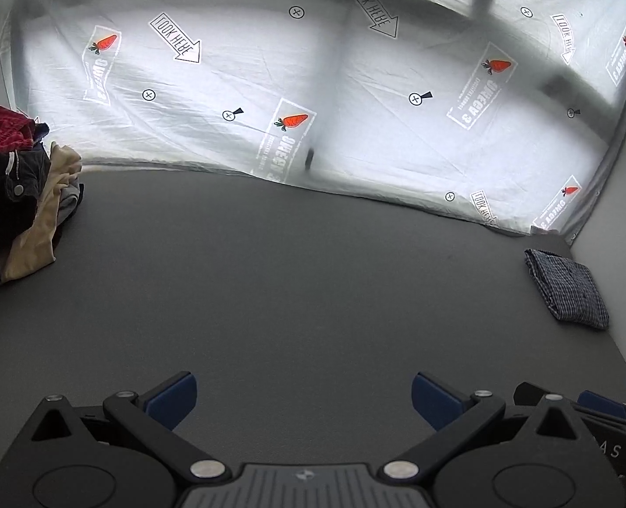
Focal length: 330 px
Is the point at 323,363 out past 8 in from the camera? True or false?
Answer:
True.
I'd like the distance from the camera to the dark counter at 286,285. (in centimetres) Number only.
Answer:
49.9
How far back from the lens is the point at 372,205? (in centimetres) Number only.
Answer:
77.6
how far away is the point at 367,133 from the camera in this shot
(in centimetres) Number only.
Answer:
68.9
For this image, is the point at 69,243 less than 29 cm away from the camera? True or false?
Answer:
False.
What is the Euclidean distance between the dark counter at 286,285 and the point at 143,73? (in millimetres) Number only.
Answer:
561
